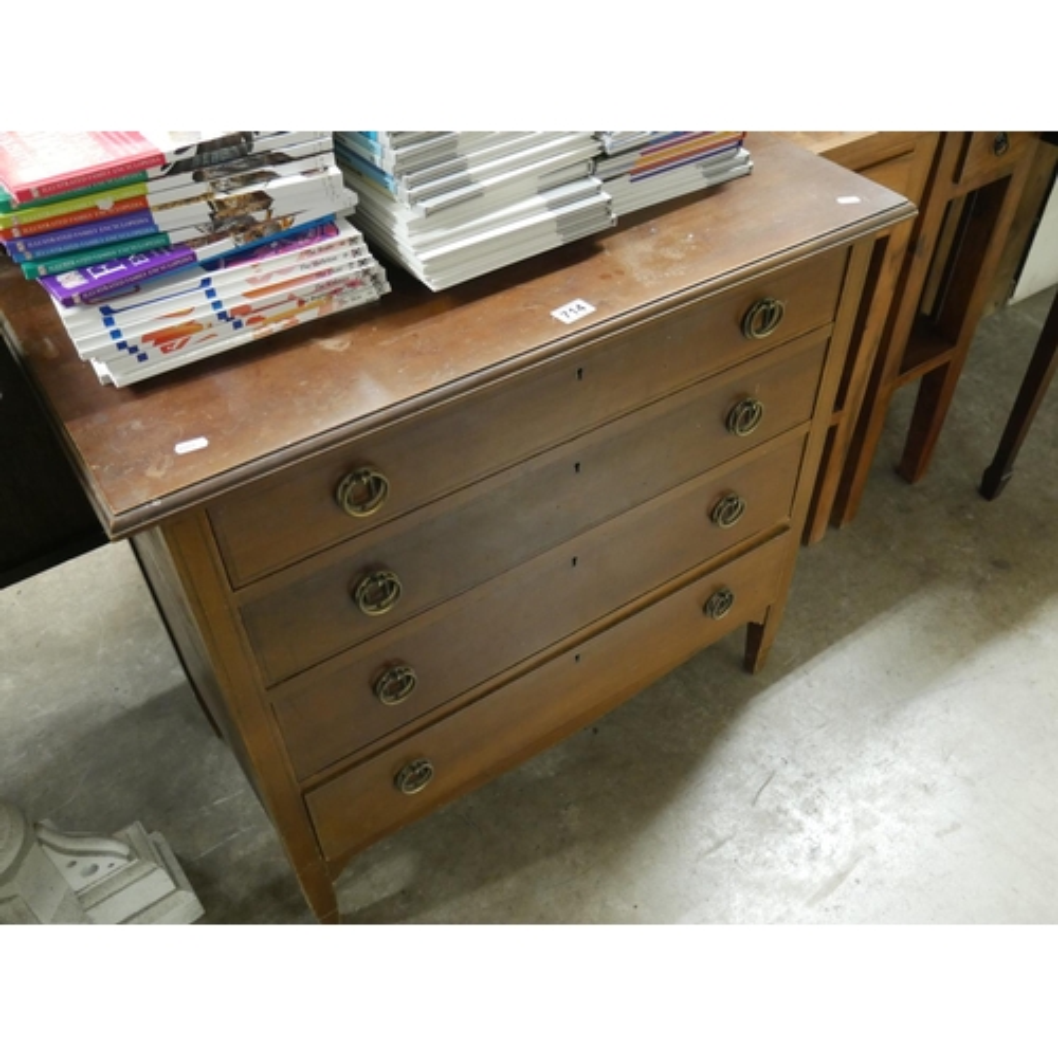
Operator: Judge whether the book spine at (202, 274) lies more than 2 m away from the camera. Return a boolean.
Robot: False
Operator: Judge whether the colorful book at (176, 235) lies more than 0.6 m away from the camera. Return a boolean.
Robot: True
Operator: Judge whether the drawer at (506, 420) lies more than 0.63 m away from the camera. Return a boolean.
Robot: True
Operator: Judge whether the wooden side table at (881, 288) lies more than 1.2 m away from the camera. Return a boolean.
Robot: True
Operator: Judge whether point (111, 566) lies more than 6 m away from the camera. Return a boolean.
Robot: False
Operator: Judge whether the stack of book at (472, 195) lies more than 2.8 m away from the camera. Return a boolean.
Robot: False
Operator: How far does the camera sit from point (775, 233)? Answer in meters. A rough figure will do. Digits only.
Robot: 1.6
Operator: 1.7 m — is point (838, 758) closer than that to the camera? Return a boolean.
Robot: False
